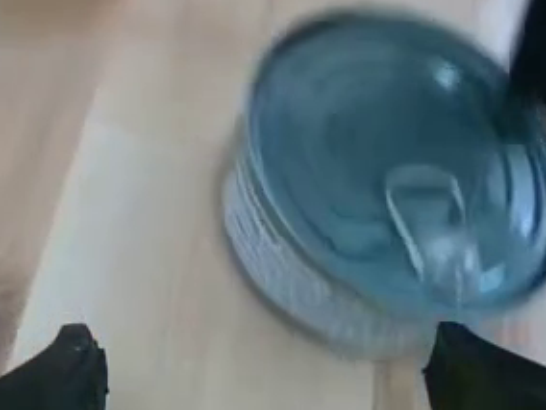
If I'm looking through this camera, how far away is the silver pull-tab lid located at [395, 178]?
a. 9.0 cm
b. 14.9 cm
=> b. 14.9 cm
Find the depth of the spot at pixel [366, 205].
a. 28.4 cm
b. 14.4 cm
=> b. 14.4 cm
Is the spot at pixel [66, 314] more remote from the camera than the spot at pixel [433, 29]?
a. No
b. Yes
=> a. No
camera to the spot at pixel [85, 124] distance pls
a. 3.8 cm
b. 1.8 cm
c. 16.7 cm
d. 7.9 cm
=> c. 16.7 cm
